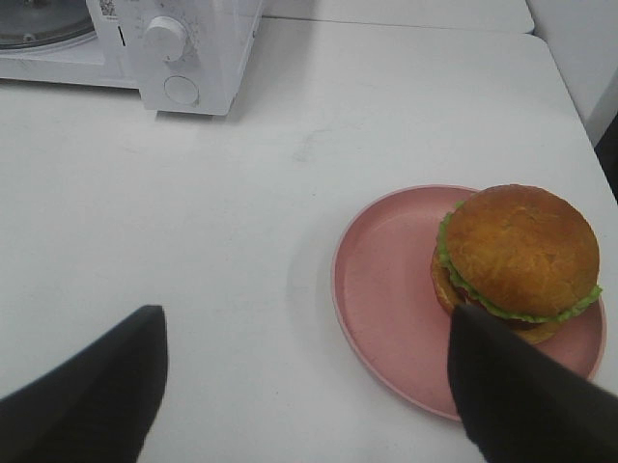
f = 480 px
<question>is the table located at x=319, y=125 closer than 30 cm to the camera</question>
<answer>No</answer>
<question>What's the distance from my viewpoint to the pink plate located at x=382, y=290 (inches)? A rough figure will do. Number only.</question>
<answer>15</answer>
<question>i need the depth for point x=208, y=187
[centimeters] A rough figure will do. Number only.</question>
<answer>47</answer>
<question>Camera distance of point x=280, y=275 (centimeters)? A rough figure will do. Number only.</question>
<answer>41</answer>
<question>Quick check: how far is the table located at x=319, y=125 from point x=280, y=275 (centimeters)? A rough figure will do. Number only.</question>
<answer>20</answer>
